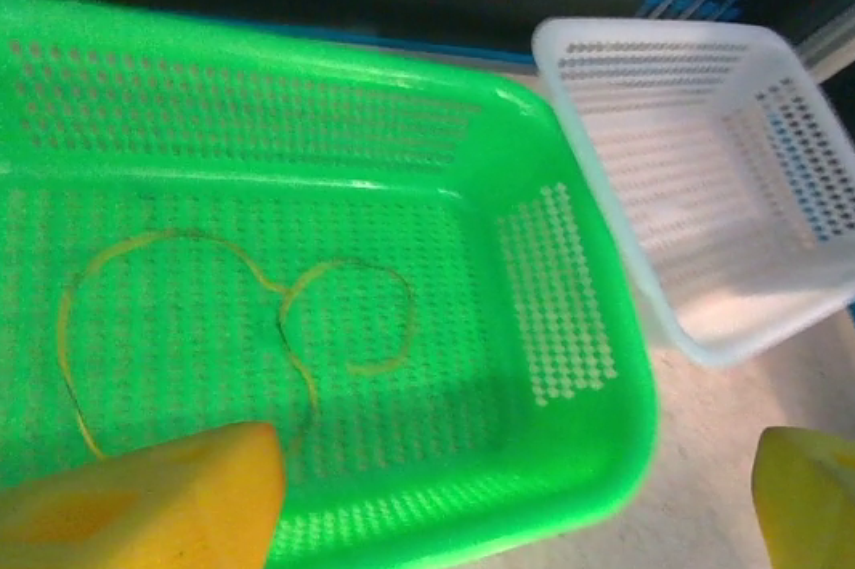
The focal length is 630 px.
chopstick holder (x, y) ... Chopstick holder not found
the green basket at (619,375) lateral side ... Right
